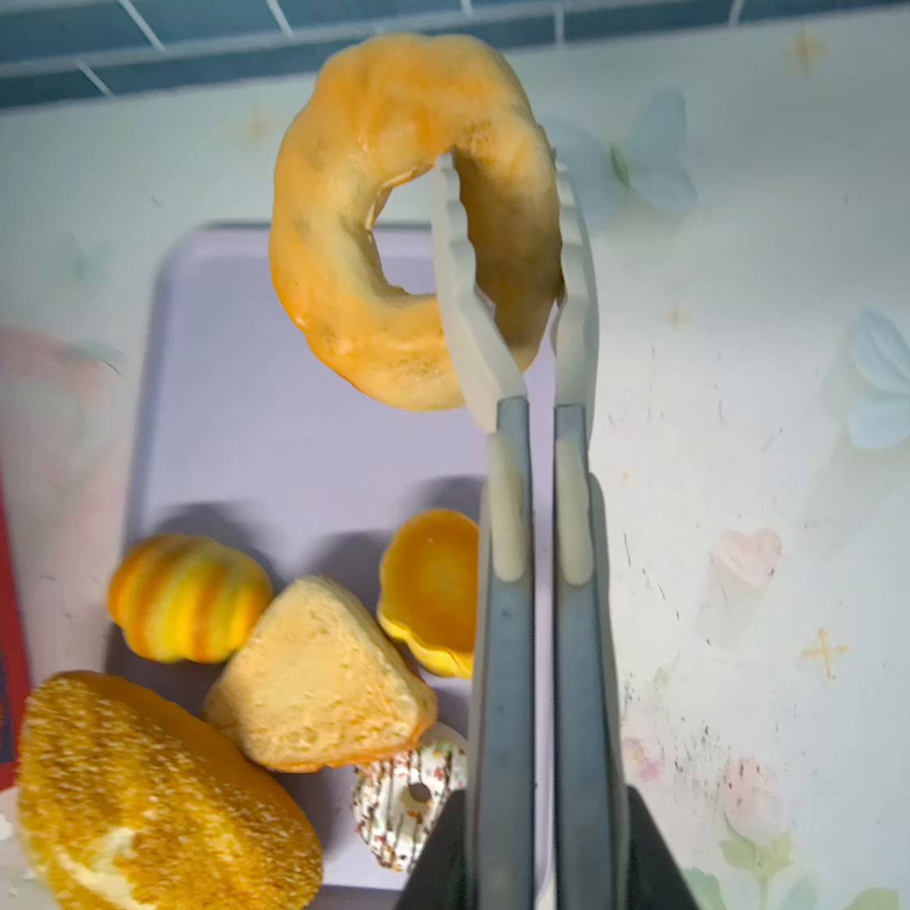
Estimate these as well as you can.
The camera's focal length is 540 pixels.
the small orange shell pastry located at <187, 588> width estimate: 3.0 inches
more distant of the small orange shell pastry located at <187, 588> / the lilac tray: the lilac tray
